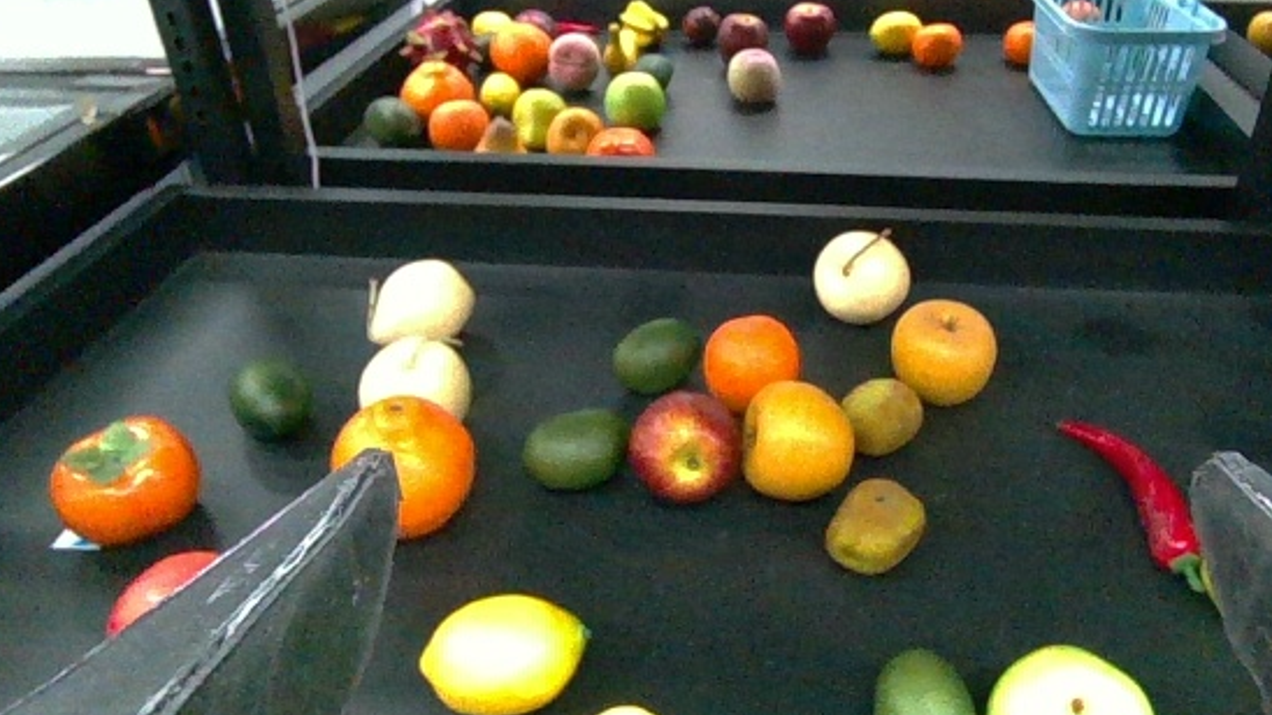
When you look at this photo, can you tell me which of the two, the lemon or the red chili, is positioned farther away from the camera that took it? red chili
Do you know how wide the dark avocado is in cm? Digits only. 7.6
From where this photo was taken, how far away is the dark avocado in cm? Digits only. 68.4
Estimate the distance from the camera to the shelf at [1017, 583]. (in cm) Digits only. 61.6
